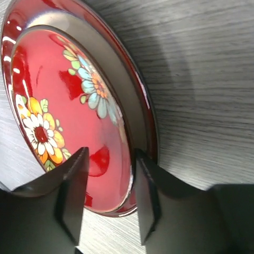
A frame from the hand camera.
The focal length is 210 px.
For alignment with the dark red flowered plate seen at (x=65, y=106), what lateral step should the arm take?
3.8 centimetres to the left, roughly.

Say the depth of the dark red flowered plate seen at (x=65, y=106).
17.5 centimetres, roughly.

